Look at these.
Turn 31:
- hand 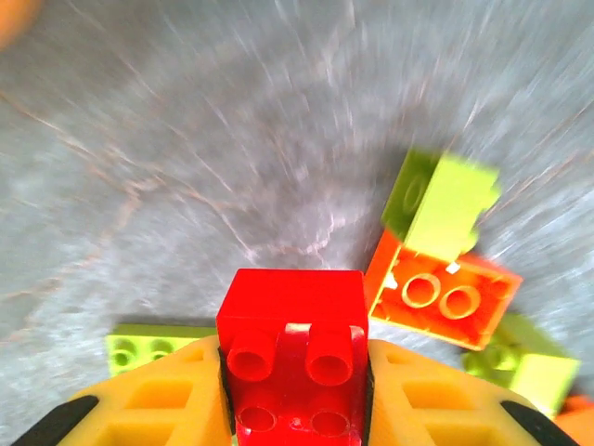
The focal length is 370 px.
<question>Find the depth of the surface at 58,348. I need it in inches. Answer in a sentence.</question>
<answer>The surface at 58,348 has a depth from the camera of 6.5 inches.</answer>
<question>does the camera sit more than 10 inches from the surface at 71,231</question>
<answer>No</answer>
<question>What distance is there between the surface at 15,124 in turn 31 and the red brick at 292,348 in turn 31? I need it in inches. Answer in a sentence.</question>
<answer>The straight-line distance between the surface at 15,124 in turn 31 and the red brick at 292,348 in turn 31 is 5.4 inches.</answer>
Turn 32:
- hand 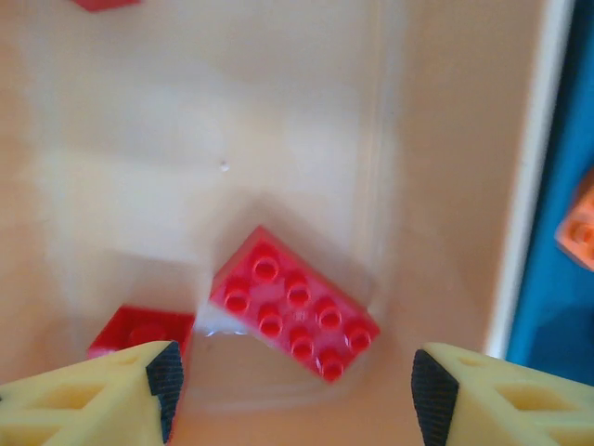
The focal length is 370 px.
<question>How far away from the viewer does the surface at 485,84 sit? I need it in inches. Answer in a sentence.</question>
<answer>The range from the camera to the surface at 485,84 is 3.7 inches.</answer>
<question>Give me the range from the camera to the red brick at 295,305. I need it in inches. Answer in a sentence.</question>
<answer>The picture puts the red brick at 295,305 at a depth of 5.3 inches.</answer>
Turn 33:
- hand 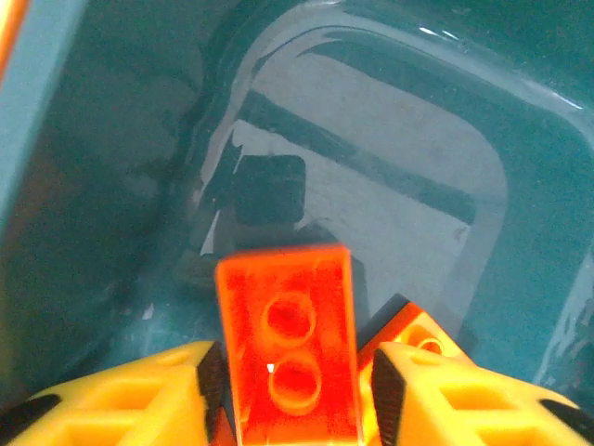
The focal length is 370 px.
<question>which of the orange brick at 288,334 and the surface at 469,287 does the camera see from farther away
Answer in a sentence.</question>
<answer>Checking the orange brick at 288,334 against the surface at 469,287, the farther from the camera turns out to be the surface at 469,287.</answer>
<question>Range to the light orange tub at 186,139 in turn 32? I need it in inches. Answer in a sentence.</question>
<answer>From the lens, the light orange tub at 186,139 in turn 32 is about 5.4 inches away.</answer>
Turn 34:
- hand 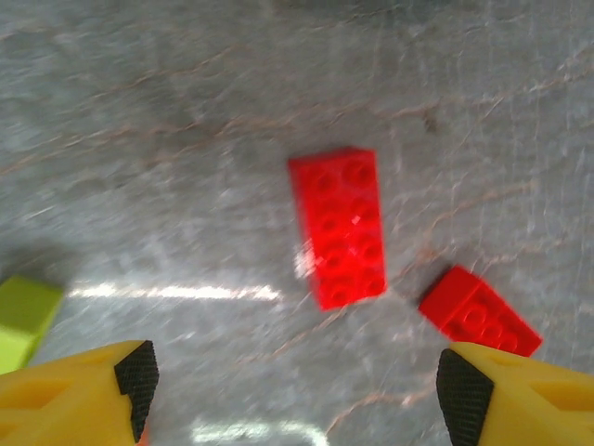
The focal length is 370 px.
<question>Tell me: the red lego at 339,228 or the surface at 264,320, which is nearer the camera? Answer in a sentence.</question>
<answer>From the camera's viewpoint, the closer of the red lego at 339,228 and the surface at 264,320 is the red lego at 339,228.</answer>
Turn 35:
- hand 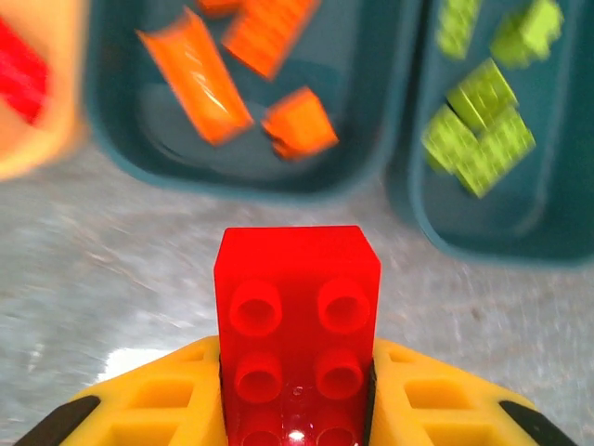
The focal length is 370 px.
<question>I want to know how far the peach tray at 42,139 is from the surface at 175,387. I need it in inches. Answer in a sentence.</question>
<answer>Measured point to point, the peach tray at 42,139 and the surface at 175,387 are 6.3 inches apart.</answer>
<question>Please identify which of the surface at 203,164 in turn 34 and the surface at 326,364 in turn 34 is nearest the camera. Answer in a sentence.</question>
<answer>Looking at the surface at 203,164 in turn 34 and the surface at 326,364 in turn 34, the camera sits closer to the surface at 203,164 in turn 34.</answer>
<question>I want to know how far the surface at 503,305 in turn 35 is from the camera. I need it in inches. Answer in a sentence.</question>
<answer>The distance between the lens and the surface at 503,305 in turn 35 is 12.0 inches.</answer>
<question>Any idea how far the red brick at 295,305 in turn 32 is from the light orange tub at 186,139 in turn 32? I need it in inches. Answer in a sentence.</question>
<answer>Measured point to point, the red brick at 295,305 in turn 32 and the light orange tub at 186,139 in turn 32 are 2.9 inches apart.</answer>
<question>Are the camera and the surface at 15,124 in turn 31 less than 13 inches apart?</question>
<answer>Yes</answer>
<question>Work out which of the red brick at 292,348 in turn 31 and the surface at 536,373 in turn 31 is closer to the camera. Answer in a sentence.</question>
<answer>When the red brick at 292,348 in turn 31 and the surface at 536,373 in turn 31 are compared by distance to the camera, the closer is the red brick at 292,348 in turn 31.</answer>
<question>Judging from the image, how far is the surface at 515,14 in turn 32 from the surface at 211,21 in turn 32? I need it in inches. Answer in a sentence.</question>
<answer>Measured point to point, the surface at 515,14 in turn 32 and the surface at 211,21 in turn 32 are 3.8 inches apart.</answer>
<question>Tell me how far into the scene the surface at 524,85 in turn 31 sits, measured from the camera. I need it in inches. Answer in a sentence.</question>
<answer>The camera is separated from the surface at 524,85 in turn 31 by 5.3 inches.</answer>
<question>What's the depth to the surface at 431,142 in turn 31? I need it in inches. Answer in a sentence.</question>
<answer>Along the camera's viewing axis, the surface at 431,142 in turn 31 is 5.5 inches out.</answer>
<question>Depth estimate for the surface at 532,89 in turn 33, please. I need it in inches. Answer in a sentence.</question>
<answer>The surface at 532,89 in turn 33 sits 4.3 inches from the camera.</answer>
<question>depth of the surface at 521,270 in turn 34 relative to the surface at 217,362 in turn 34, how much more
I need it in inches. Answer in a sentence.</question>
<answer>The range offset of the surface at 521,270 in turn 34 beyond the surface at 217,362 in turn 34 is 1.3 inches.</answer>
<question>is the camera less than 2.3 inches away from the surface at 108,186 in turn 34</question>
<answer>No</answer>
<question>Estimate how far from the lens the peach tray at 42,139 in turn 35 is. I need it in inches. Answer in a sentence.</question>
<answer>The peach tray at 42,139 in turn 35 has a depth from the camera of 6.8 inches.</answer>
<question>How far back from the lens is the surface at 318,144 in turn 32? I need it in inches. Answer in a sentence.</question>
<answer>The camera's distance to the surface at 318,144 in turn 32 comes out to 5.6 inches.</answer>
